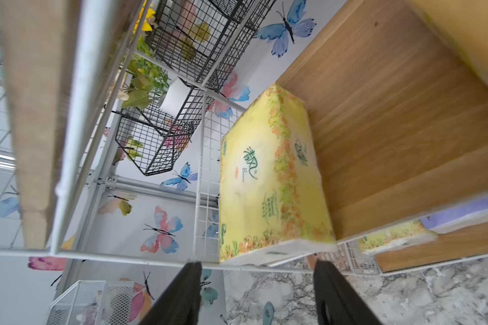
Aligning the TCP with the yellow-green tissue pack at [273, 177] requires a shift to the right.
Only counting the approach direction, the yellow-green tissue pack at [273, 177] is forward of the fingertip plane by 3 inches.
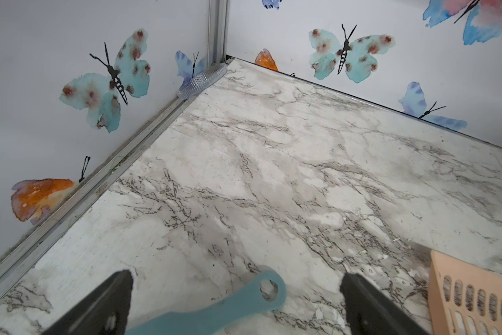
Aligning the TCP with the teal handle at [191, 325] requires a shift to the left.
